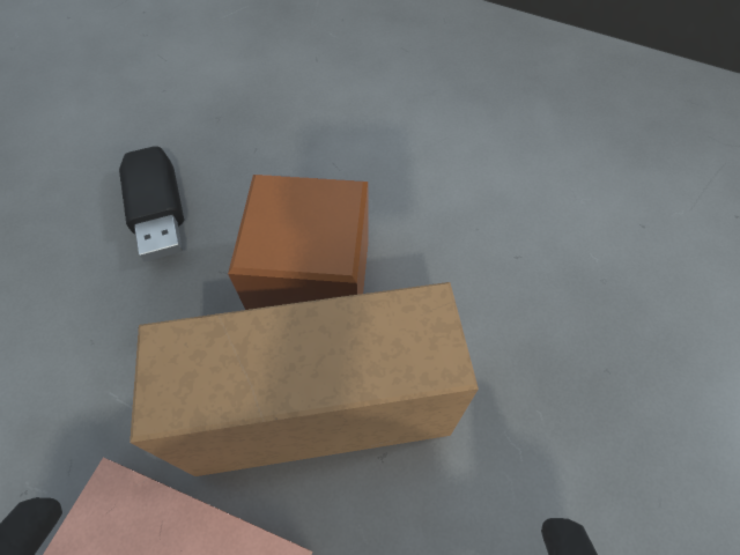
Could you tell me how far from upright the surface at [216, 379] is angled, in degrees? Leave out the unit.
90

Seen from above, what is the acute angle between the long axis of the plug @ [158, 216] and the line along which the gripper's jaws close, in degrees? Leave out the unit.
69

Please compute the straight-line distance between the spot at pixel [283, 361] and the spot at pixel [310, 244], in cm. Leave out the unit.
3.6

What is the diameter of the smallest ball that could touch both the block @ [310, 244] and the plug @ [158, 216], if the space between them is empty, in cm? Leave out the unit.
2.6

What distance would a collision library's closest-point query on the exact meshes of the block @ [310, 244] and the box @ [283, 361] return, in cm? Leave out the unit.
0.9

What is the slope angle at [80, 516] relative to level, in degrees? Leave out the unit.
0

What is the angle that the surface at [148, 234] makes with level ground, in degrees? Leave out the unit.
0

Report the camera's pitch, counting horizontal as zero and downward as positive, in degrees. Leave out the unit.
60

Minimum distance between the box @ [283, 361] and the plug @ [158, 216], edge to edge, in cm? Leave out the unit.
4.3

